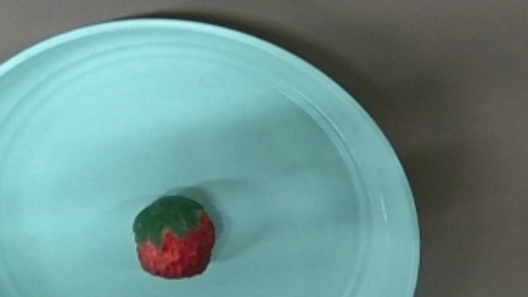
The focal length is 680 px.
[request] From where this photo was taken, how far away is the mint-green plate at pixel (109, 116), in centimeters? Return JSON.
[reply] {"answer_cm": 27.3}
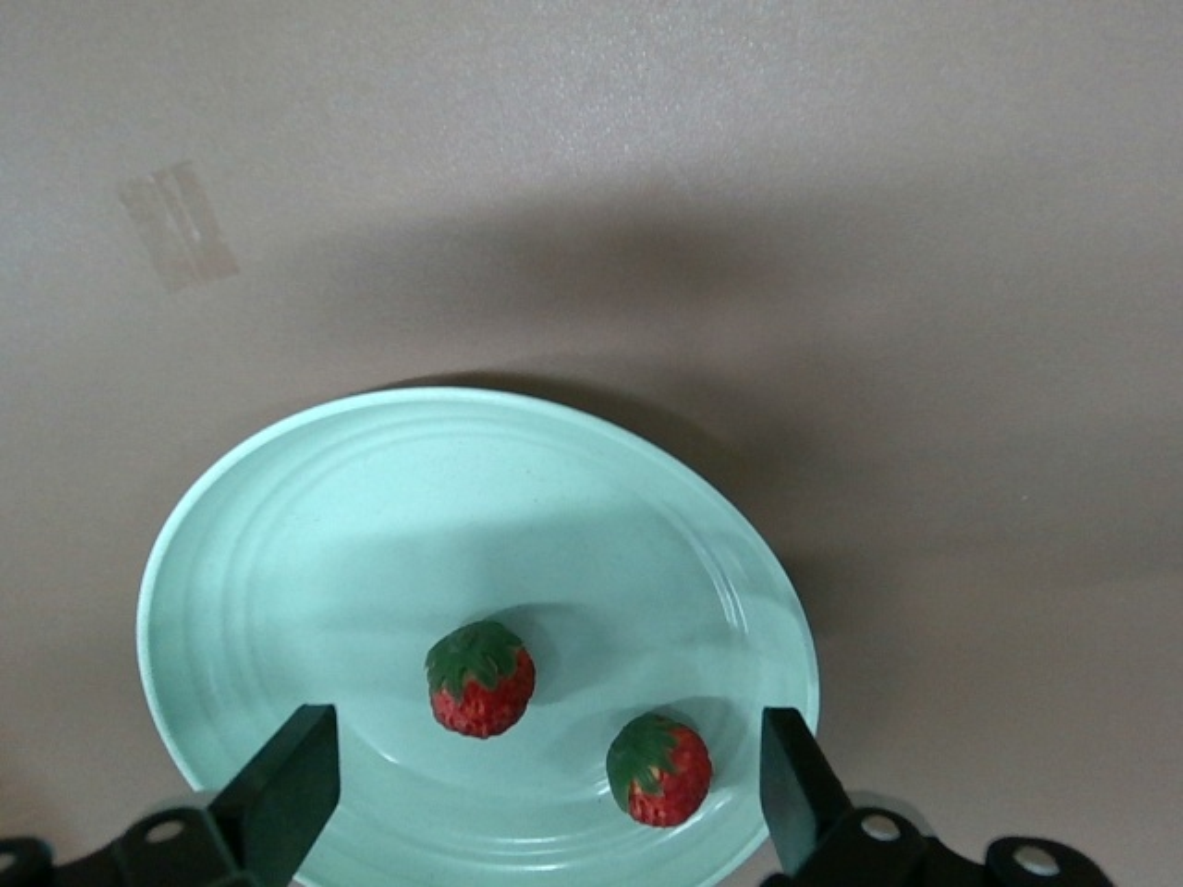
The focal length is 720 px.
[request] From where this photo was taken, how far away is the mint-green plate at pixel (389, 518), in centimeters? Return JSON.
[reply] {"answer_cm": 21.2}
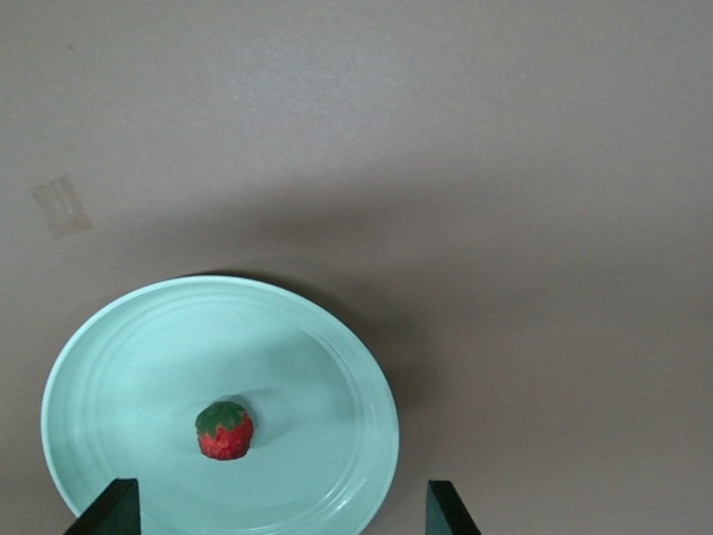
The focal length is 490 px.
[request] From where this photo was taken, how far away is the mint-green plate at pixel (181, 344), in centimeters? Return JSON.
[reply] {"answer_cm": 27.6}
